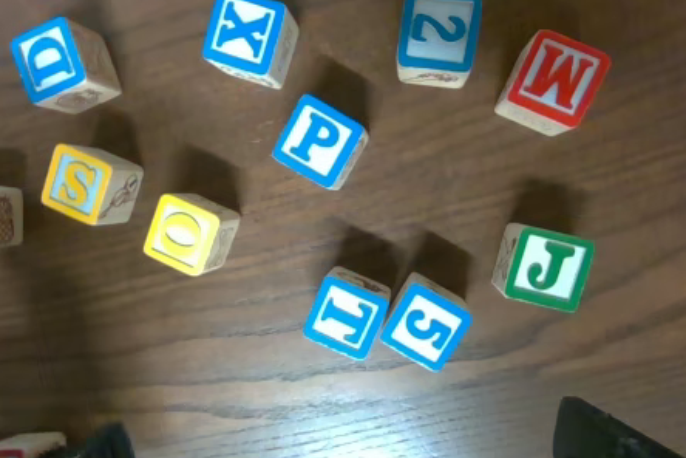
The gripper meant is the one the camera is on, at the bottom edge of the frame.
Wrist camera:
<question>Along the hand's own axes, what displacement gets it to the red-lettered wooden cube at x=561, y=68? I need it in centimeters. A rough figure will do. Use a full sentence.</question>
<answer>You'd move 9 centimeters to the right, 6 centimeters up and 14 centimeters forward.</answer>
<question>Along the hand's own axes, what displacement gets it to the blue cube at x=322, y=140? I need it in centimeters. A rough figure will do. Use a full sentence.</question>
<answer>You'd move 0 centimeters to the left, 3 centimeters up and 14 centimeters forward.</answer>
<question>Give the horizontal offset in the image from the fingertips to the yellow-topped cube at x=195, y=225. I need it in centimeters. A rough figure will do. Reply in plain English.</question>
<answer>6 centimeters to the left to line up with the yellow-topped cube at x=195, y=225.</answer>
<question>In this picture, how far from the camera is the yellow-topped cube at x=195, y=225? I need it in centimeters. A rough figure will do. Tell me briefly.</question>
<answer>Around 22 centimeters.</answer>
